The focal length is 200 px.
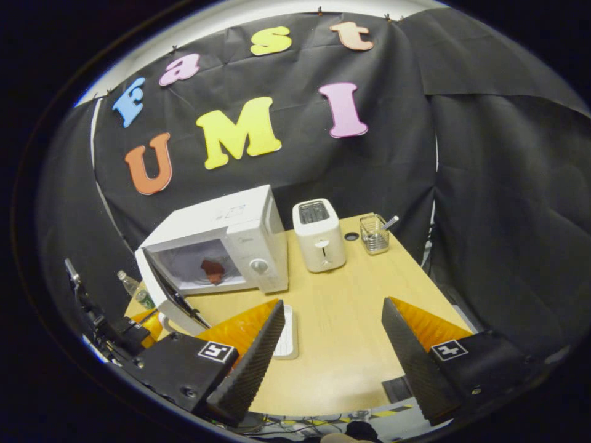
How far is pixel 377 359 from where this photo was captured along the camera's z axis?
280mm

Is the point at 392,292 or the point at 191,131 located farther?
the point at 191,131

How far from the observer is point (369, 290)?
1.514 feet

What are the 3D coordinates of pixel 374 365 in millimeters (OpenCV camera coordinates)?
(144, 332, 267)

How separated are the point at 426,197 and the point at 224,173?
3.278ft

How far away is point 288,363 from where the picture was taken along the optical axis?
32.3cm

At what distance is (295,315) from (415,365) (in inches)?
16.80

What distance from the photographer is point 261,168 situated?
836mm

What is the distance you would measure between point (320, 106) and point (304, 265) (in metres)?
0.729

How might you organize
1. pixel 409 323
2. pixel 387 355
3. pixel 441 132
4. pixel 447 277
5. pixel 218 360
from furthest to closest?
1. pixel 447 277
2. pixel 441 132
3. pixel 387 355
4. pixel 409 323
5. pixel 218 360

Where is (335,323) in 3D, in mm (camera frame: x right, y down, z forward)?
(87, 274, 399)

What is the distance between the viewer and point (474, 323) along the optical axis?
2.059 feet

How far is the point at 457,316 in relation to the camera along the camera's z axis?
0.283 meters

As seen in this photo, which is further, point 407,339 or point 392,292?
point 392,292

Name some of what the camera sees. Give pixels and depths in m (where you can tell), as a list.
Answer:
- half-open door (166, 295)
- wire utensil holder (373, 234)
- toaster (317, 234): 0.511 m
- microwave (225, 237): 0.457 m

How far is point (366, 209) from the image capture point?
2.934ft

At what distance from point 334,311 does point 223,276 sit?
36.9cm

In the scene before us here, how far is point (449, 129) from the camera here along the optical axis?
1.802ft
